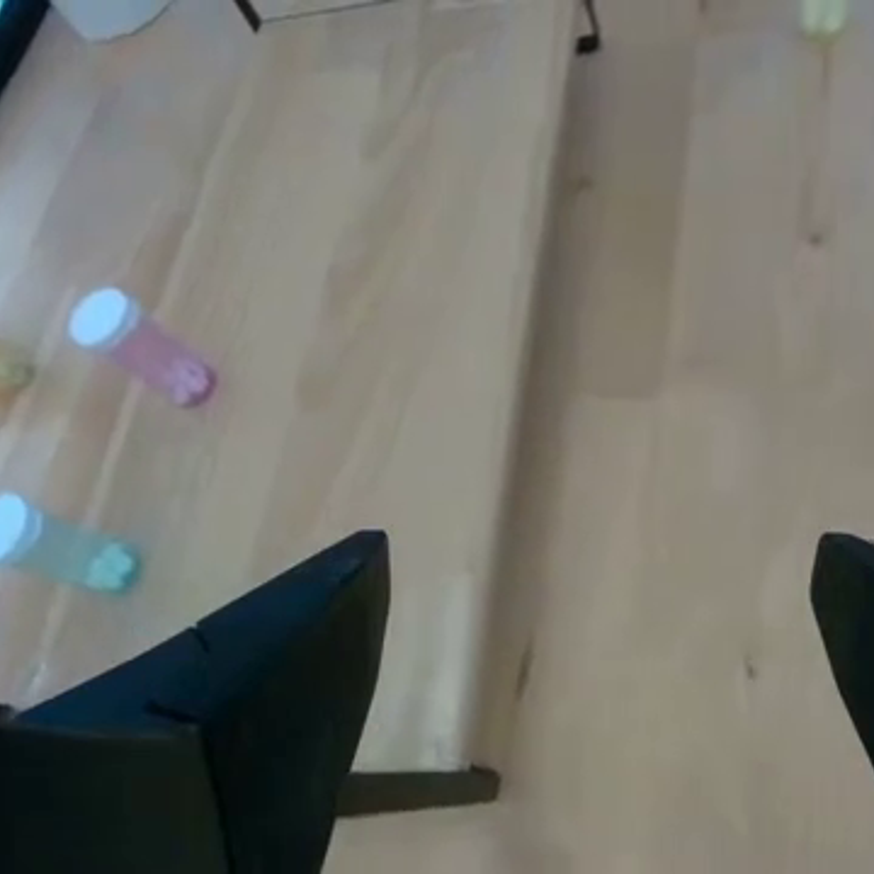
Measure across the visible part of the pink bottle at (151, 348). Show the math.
Physical size: about 6.6 cm
Endpoints: (79, 305), (214, 386)
Size in pixels = sqrt((214 - 79)^2 + (386 - 305)^2) = 157 px
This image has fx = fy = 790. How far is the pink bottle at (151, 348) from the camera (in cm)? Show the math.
Depth = focal length * physical size / size in pixels = 790 * 6.6 / 157 = 33.2 cm
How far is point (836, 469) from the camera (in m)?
0.320
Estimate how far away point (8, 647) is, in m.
0.388
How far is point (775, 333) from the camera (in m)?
0.352
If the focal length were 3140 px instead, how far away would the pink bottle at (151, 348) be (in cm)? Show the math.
Depth = focal length * physical size / size in pixels = 3140 * 6.6 / 157 = 132.0 cm
